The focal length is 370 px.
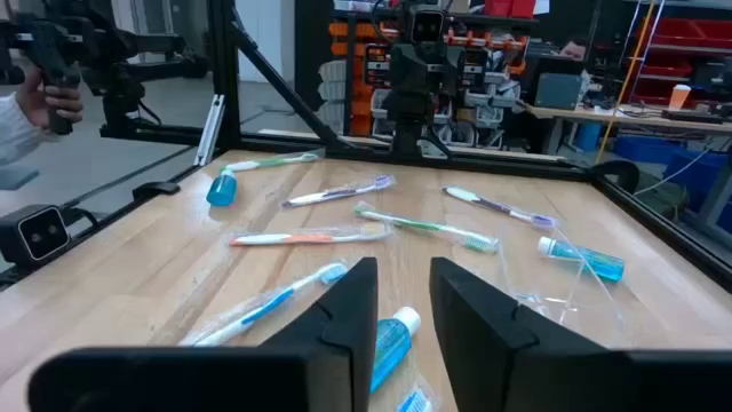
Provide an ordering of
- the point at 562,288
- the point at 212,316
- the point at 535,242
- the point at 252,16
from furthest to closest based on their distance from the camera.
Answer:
the point at 252,16
the point at 535,242
the point at 562,288
the point at 212,316

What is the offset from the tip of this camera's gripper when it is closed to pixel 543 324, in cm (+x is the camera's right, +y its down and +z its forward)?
(2.1, 0.2, -4.4)

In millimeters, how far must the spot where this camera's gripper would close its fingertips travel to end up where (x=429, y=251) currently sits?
340

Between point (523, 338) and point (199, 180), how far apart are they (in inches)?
24.24

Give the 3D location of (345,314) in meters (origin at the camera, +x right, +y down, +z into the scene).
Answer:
(-0.004, 0.020, 0.069)

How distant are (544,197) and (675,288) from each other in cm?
25.3

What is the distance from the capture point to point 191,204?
1.687 feet

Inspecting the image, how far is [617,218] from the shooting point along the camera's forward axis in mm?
569

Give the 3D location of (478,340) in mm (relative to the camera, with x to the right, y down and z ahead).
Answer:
(21, 26, 71)

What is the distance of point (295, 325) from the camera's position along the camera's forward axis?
0.212 feet

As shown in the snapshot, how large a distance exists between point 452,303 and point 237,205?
48.2 cm

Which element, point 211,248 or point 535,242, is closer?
point 211,248

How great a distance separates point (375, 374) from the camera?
259 millimetres

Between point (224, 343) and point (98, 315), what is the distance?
0.117 meters

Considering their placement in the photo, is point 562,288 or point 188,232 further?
point 188,232

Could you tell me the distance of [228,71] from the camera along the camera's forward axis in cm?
69.5

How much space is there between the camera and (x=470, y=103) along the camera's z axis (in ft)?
7.097

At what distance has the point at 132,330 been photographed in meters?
0.296

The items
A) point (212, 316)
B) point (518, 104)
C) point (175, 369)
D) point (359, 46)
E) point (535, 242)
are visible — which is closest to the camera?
point (175, 369)

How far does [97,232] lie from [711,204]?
129.38 inches

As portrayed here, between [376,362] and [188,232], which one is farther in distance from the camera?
[188,232]

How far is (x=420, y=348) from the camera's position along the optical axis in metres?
0.300

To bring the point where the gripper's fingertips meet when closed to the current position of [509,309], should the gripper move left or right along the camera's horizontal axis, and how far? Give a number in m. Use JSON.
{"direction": "right", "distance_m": 0.017}

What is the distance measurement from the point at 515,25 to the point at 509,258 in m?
1.998

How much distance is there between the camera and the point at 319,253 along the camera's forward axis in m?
0.420

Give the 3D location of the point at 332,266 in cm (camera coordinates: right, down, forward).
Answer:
(-3.7, 6.1, 38.3)

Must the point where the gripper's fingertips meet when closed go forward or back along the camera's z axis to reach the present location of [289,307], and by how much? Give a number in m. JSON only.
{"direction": "forward", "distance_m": 0.224}
